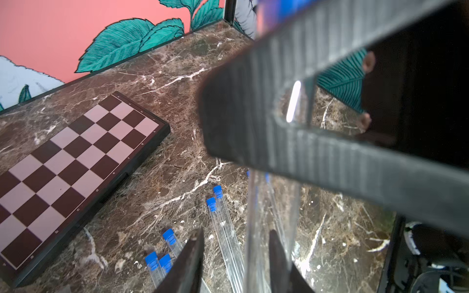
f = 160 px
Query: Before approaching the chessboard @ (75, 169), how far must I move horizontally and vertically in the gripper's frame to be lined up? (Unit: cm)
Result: 25.5 centimetres to the left and 7.2 centimetres down
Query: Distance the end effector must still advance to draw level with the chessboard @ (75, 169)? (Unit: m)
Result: 0.160 metres
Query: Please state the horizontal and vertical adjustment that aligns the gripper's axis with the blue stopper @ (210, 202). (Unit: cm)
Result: 3.5 centimetres to the left and 13.5 centimetres down
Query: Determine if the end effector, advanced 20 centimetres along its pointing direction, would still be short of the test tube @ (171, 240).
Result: no
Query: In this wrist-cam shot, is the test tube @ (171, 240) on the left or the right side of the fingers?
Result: left
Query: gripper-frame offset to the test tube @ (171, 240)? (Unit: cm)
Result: 9.2 centimetres to the left, 15.8 centimetres down and 10.2 centimetres forward
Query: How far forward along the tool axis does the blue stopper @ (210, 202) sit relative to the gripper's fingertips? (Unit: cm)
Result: 15.5 centimetres
